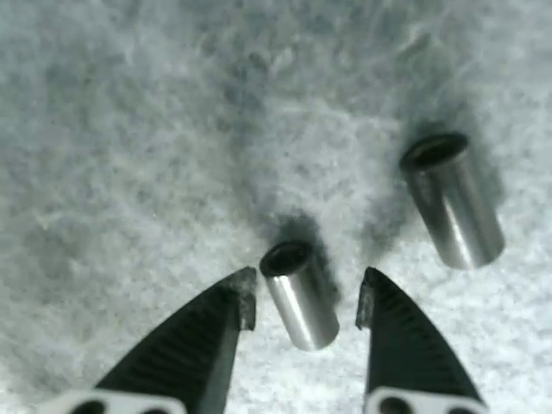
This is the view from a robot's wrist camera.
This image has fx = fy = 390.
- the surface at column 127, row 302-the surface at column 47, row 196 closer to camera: the surface at column 47, row 196
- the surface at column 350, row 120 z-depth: 10.1 cm
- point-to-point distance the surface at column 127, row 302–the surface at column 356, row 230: 8.9 cm
